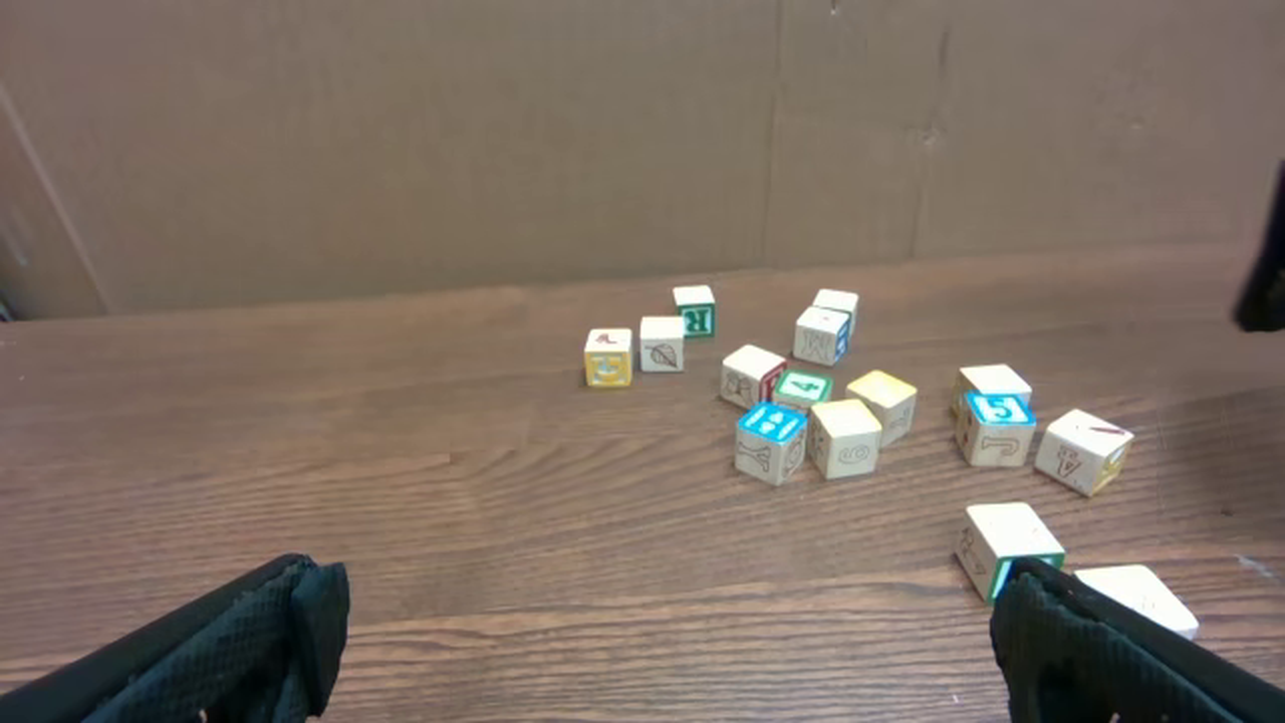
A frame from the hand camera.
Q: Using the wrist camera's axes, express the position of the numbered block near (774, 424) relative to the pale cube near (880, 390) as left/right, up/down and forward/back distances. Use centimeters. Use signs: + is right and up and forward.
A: [-6.9, -1.8, -2.8]
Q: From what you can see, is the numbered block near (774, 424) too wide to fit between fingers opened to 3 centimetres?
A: Yes
